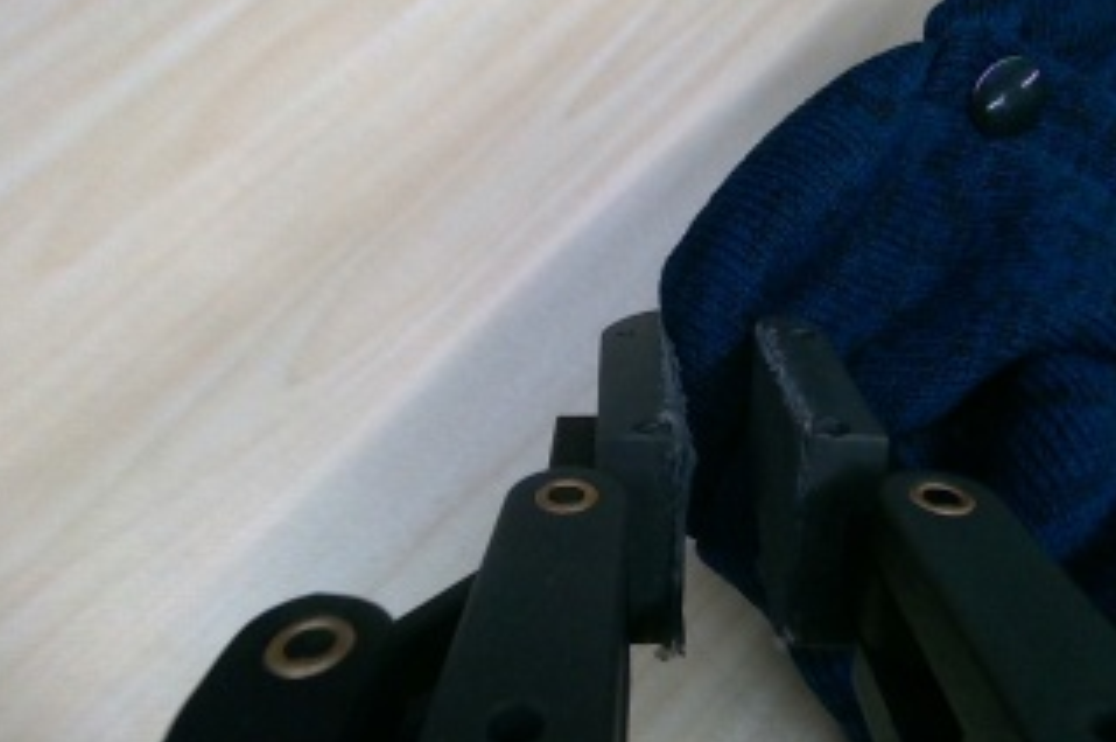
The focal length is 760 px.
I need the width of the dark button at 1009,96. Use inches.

0.5 inches

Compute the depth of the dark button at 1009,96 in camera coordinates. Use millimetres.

112 millimetres

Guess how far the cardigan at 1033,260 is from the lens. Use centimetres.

10.6 centimetres

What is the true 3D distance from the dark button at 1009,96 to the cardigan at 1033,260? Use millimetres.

26 millimetres

